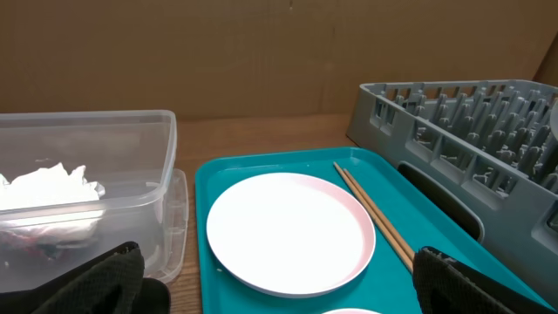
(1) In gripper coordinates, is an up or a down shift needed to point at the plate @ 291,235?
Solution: down
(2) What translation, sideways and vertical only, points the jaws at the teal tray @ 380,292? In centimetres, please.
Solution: right by 9.8 centimeters / down by 16.4 centimeters
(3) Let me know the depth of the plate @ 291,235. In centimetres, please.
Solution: 32.3 centimeters
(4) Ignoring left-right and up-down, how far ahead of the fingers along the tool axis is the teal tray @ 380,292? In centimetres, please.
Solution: 11.7 centimeters
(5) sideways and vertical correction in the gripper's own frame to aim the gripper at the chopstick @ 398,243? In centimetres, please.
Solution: right by 13.6 centimeters / down by 15.8 centimeters
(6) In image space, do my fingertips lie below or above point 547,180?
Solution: below
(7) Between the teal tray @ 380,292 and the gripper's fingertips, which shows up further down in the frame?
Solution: the teal tray @ 380,292
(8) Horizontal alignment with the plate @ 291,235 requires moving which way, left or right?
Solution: right
